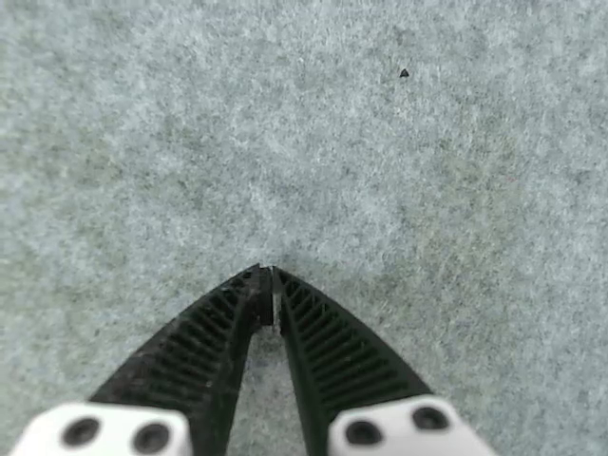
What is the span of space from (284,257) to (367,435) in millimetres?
69

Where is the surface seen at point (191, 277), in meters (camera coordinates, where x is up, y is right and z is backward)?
(-0.017, -0.032, -0.130)

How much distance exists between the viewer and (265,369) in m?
0.135

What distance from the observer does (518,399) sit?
0.159 m

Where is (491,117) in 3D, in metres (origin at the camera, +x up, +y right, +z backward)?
(0.037, 0.068, -0.153)

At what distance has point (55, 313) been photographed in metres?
0.122

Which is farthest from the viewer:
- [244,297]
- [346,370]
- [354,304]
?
[354,304]

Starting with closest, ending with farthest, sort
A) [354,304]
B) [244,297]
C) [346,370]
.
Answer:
[346,370], [244,297], [354,304]

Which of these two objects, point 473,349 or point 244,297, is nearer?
point 244,297

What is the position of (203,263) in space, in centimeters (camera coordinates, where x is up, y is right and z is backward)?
(-1.2, -2.9, -13.1)

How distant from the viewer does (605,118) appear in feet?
0.538

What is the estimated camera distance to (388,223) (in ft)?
0.472

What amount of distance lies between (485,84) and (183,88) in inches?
4.04

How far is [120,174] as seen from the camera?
125 mm

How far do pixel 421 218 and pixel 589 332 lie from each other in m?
0.085

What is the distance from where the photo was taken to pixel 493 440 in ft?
0.513

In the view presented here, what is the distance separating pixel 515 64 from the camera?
0.154 metres

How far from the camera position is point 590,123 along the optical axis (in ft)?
0.534

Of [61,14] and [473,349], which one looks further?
[473,349]

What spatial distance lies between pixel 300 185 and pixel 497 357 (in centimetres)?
9.5

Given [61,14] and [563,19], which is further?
[563,19]

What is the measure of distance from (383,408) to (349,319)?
3.1cm

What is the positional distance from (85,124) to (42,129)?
0.036ft
